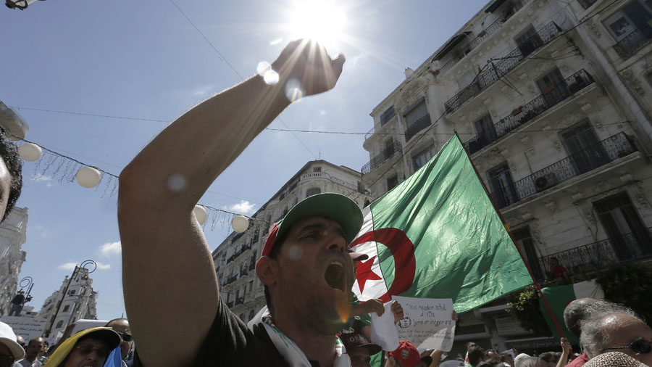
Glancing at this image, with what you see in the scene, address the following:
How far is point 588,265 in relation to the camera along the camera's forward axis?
1045 cm

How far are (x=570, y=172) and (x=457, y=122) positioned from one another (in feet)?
20.2

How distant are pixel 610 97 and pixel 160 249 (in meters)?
15.9

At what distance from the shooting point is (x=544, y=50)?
13.9 m

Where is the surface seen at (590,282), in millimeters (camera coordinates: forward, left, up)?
(7883, -6517, -2441)

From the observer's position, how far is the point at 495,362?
6152mm

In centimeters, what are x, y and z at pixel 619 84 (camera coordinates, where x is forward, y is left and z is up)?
(1139, -1048, 353)

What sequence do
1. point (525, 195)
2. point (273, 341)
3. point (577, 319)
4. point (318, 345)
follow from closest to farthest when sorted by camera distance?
point (273, 341)
point (318, 345)
point (577, 319)
point (525, 195)

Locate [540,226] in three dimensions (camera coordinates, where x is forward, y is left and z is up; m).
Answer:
(12.57, -8.43, -1.70)

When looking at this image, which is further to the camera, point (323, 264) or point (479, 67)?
point (479, 67)

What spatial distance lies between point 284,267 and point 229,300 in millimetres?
40133

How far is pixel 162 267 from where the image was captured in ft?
1.82

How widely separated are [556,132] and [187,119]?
15.9 metres

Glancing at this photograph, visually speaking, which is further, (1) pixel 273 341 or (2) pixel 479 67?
(2) pixel 479 67

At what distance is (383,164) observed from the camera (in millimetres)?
20031

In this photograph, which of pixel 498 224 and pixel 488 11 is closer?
pixel 498 224

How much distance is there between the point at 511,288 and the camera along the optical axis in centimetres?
299

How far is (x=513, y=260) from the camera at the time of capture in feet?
10.3

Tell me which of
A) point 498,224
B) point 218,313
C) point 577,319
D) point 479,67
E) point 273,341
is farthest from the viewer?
point 479,67

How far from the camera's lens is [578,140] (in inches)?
492

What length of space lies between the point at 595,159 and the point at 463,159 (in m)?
11.2

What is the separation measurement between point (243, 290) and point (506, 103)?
97.7 ft

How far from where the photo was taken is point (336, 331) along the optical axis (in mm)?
1251
